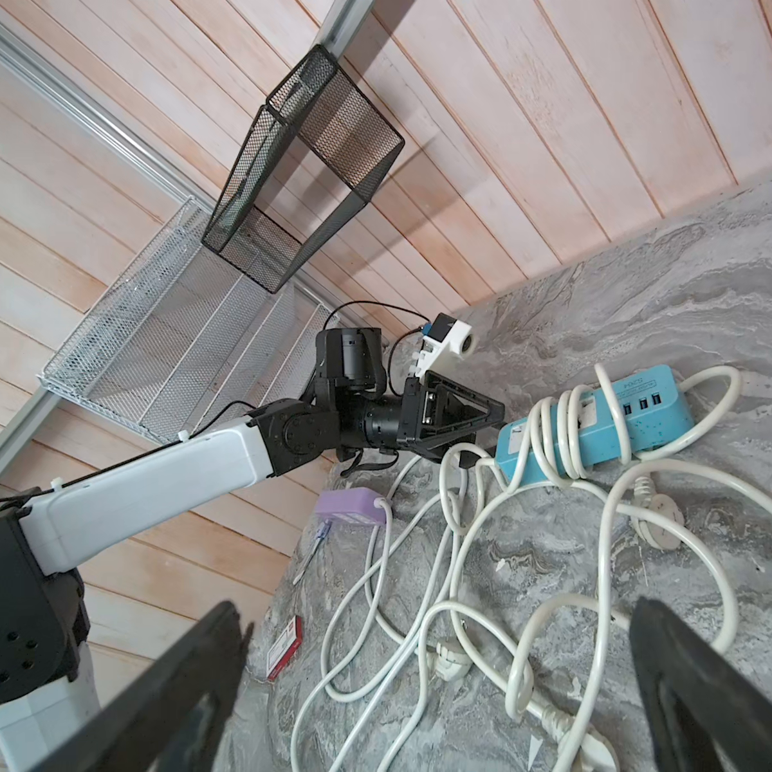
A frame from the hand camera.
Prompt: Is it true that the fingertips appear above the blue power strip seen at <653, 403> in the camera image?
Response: No.

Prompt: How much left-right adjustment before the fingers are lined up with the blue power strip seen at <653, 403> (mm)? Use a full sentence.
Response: I need to move sideways to line up with the blue power strip seen at <653, 403>, and the move is 159 mm right.

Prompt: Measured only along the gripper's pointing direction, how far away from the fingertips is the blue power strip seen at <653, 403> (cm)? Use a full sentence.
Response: Looking down the gripper's axis, the fingertips are behind the blue power strip seen at <653, 403> by 22.6 cm.

